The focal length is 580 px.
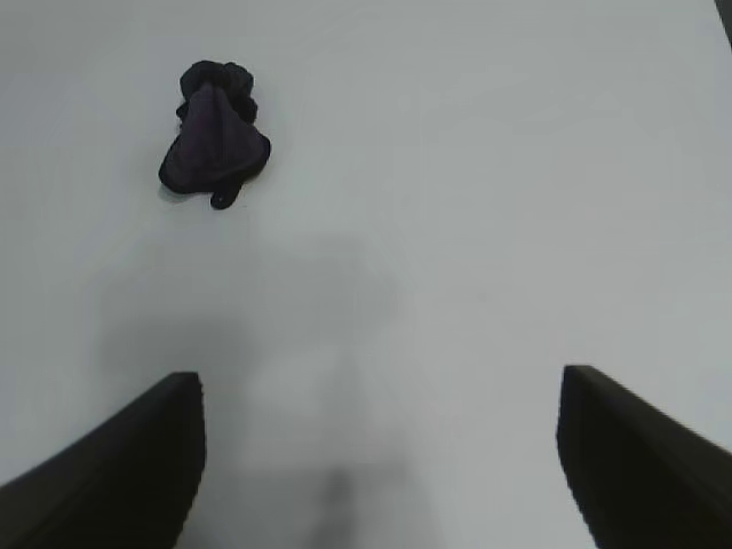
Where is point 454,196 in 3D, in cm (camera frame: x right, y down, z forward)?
(5.3, -4.2, 37.1)

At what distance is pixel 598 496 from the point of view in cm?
10.3

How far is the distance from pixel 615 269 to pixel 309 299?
0.591 feet

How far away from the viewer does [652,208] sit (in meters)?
0.353

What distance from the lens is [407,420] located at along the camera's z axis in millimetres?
312

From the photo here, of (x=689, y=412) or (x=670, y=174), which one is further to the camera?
(x=670, y=174)

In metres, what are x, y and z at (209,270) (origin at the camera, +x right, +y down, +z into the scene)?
(-0.103, 0.006, 0.369)

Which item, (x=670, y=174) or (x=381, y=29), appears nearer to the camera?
(x=670, y=174)

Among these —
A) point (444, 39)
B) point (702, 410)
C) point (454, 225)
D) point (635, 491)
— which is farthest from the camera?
point (444, 39)

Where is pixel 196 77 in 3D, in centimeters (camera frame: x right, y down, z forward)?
(-11.6, -12.1, 38.4)

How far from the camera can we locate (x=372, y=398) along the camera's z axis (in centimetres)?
31.9

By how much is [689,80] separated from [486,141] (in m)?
0.143

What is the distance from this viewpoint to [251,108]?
402 mm

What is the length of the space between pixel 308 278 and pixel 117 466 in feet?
0.896

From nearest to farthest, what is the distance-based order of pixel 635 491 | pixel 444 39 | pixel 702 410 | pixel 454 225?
pixel 635 491 → pixel 702 410 → pixel 454 225 → pixel 444 39

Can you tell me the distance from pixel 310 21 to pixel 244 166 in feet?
0.513

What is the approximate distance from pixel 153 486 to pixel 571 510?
0.245 meters

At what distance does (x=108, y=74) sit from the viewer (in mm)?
457

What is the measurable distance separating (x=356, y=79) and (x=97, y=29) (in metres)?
0.230

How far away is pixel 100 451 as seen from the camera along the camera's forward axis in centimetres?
8.6

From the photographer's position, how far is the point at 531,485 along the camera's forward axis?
29.1 centimetres

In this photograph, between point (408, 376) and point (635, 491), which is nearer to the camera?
point (635, 491)

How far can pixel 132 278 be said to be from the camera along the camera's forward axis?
1.232 feet
